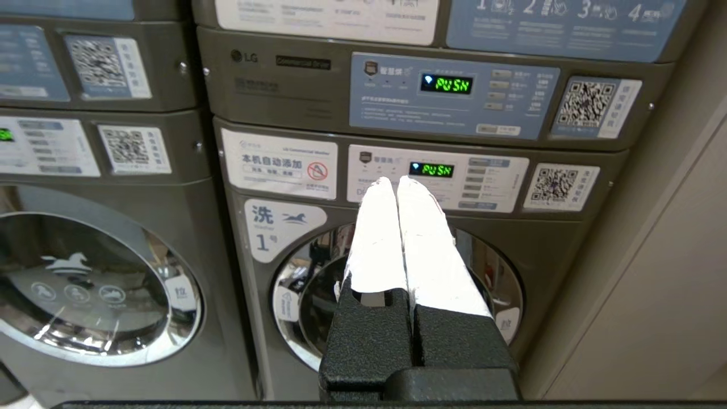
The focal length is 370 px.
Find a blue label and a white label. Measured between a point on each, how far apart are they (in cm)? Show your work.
Blue label: pixel (617, 30), depth ~ 46.4 cm
White label: pixel (281, 165), depth ~ 60.3 cm
Offset across the image ~ 48.0 cm
Depth offset = 60.3 - 46.4 = 13.9 cm
Straight-line distance = sqrt(offset across the image**2 + depth offset**2) = sqrt(48.0**2 + 13.9**2) = 50.0 cm
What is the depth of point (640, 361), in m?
0.842
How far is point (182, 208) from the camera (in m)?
0.694
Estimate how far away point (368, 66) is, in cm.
49.9
